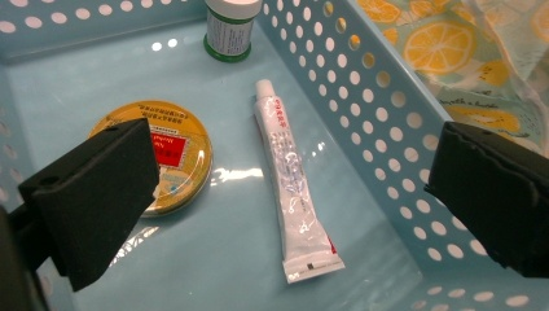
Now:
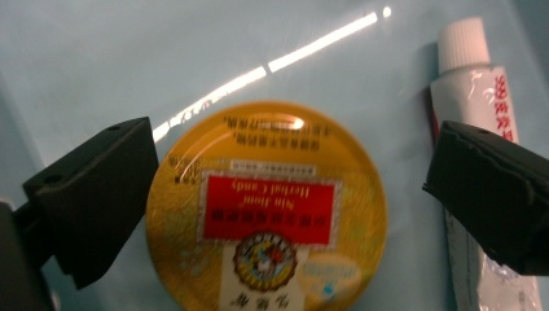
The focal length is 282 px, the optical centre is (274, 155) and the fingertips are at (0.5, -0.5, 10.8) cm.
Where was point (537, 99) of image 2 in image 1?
[315, 120]
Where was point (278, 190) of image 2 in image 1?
[157, 138]
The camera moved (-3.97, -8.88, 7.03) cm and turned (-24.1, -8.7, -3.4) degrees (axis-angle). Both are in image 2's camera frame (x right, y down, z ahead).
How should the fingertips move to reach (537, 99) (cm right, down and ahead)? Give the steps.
Match in image 1: (315, 120)
Lens distortion: small
With the camera's turn undone = (315, 120) rotated by (24.1, 8.7, 3.4) degrees = (378, -15)
Disparity in x = 378 - 537 = -159 px
Pixels from centre = 378 - 274 = 104 px
Depth = (focal length · move right - pixels from centre · move ahead) / disparity = (282 · (-3.97) - 104 · 7.03) / (-159) = (-1119.54 - 731.12) / (-159) = -1850.66 / (-159) = 11.6 cm
Right of the camera ≈ 11.0 cm
Down from the camera ≈ -2.3 cm
From the fingertips = (right, down, depth) - fingertips = (11.0, -2.3, 11.6) - (0.5, -0.5, 10.8) = (10.5, -1.8, 0.8) cm
Is that point where the fingertips would close? no
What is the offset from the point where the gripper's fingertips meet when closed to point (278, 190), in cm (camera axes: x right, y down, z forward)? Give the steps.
Match in image 1: (157, 138)
Lens distortion: small
With the camera's turn undone = (157, 138) rotated by (24.1, 8.7, 3.4) degrees = (199, 6)
Disparity in y = 6 - 190 = -184 px
Pixels from centre = 6 - 155 = -149 px
Depth = (focal length · move down - pixels from centre · move ahead) / disparity = (282 · (-8.88) - (-149) · 7.03) / (-184) = (-2504.16 - (-1047.47)) / (-184) = -1456.69 / (-184) = 7.9 cm
Right of the camera = (x - centre x) · depth / focal length = (278 - 274) · 7.9 / 282 = 0.1 cm
Down from the camera = (y - centre y) · depth / focal length = (190 - 155) · 7.9 / 282 = 1.0 cm
From the fingertips = (right, down, depth) - fingertips = (0.1, 1.0, 7.9) - (0.5, -0.5, 10.8) = (-0.4, 1.5, -2.9) cm
Is that point where the fingertips would close? maybe
